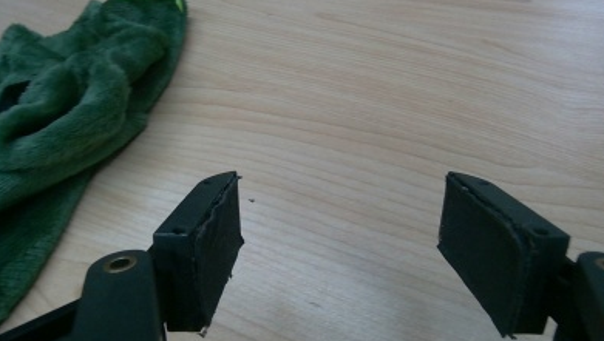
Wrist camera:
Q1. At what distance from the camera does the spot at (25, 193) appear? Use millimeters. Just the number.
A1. 157

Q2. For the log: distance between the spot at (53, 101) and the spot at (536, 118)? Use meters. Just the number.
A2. 0.245

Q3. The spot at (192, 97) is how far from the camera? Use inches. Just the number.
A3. 8.1

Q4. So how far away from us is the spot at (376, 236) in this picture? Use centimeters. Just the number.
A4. 14.3

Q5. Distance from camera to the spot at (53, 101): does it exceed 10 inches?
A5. no

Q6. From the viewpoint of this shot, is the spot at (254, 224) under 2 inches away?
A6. no

